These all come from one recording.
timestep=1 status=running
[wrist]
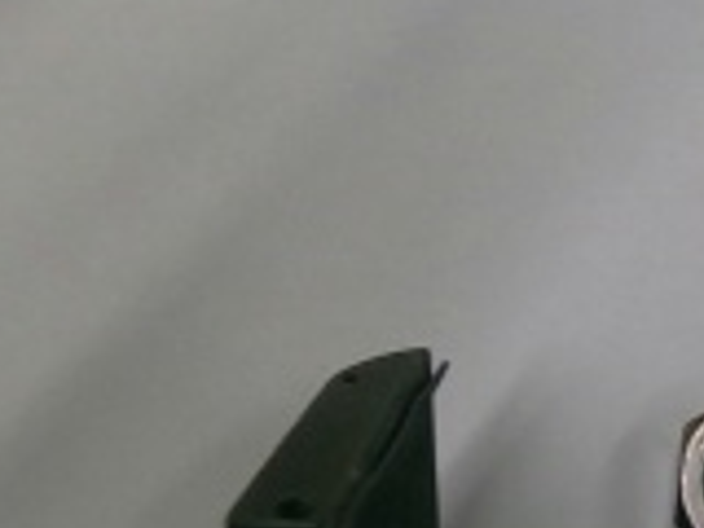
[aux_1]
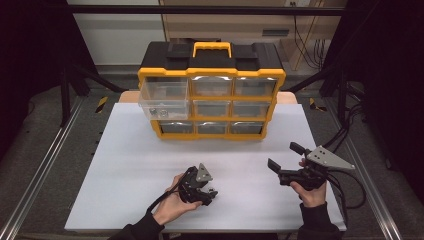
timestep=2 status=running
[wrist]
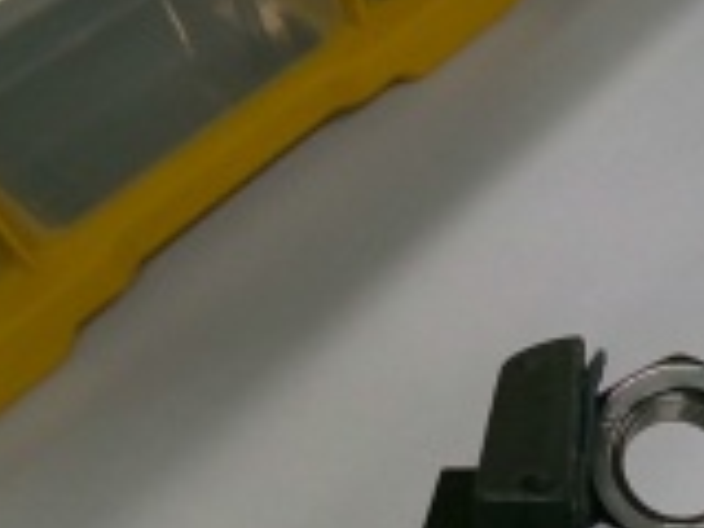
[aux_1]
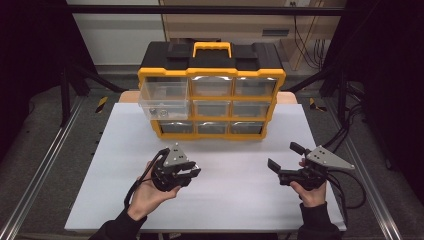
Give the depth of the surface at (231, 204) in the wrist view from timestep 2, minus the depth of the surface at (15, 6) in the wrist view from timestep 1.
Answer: 14.6 cm
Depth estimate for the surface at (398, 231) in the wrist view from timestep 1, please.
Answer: 13.4 cm
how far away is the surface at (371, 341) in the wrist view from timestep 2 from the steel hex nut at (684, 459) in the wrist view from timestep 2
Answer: 9.3 cm
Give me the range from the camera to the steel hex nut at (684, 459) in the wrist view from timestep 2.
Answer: 22.7 cm
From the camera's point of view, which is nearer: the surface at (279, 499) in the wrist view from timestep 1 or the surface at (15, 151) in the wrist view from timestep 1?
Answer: The surface at (279, 499) in the wrist view from timestep 1
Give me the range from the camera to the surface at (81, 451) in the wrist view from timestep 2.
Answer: 27.3 cm
